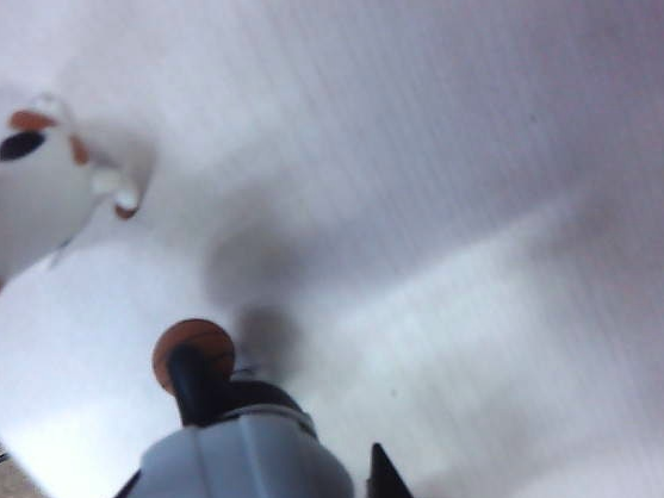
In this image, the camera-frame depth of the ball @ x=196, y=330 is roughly 10.3 centimeters.
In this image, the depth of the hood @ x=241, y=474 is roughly 7.1 centimeters.
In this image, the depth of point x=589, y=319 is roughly 13.0 centimeters.
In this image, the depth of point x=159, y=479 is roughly 7.4 centimeters.
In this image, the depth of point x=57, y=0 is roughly 9.9 centimeters.
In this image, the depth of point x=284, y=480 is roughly 7.1 centimeters.
